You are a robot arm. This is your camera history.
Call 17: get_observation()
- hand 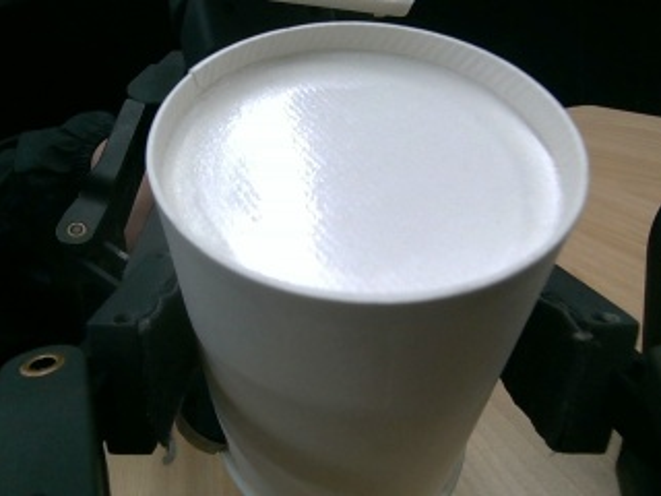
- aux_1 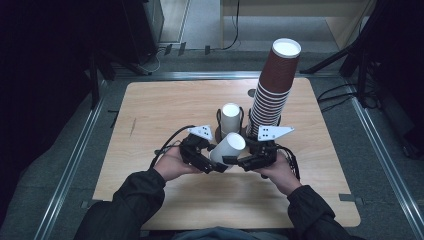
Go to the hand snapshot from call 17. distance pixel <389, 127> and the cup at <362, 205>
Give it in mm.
Around 16 mm.

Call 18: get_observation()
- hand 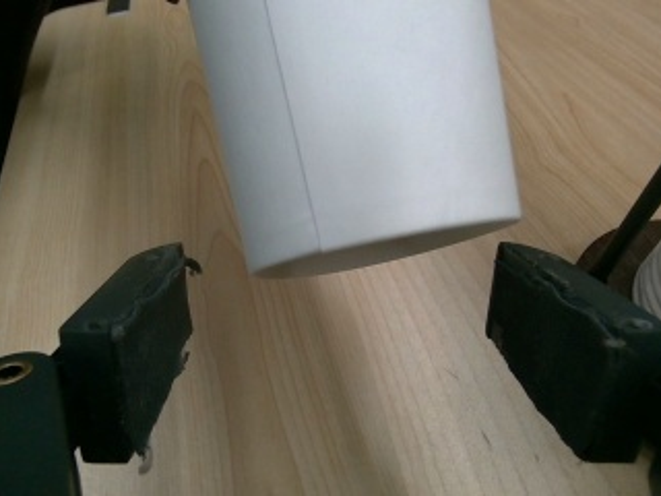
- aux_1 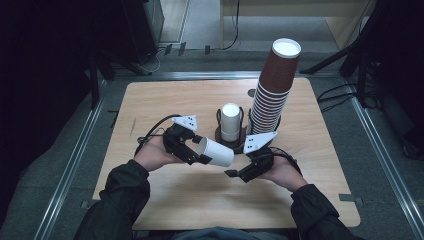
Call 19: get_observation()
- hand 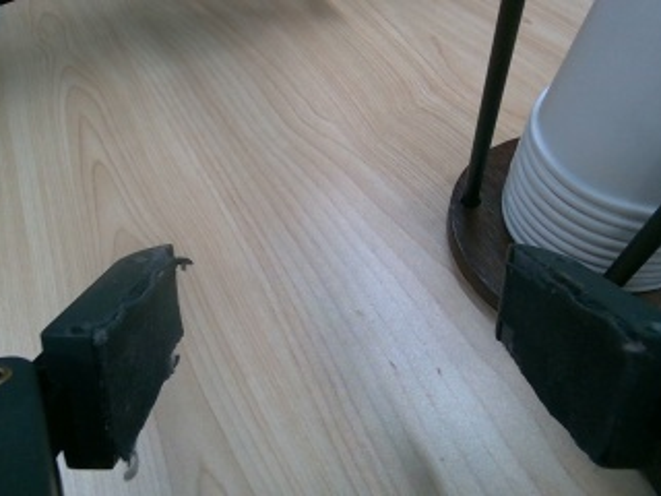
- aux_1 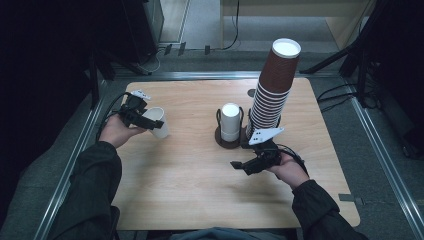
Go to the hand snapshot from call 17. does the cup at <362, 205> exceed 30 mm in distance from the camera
Yep.

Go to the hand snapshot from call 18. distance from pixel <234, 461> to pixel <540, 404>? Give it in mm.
Around 118 mm.

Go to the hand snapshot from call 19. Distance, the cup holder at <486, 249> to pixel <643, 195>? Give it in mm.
Around 62 mm.

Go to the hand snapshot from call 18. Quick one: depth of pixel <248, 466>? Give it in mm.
Around 162 mm.

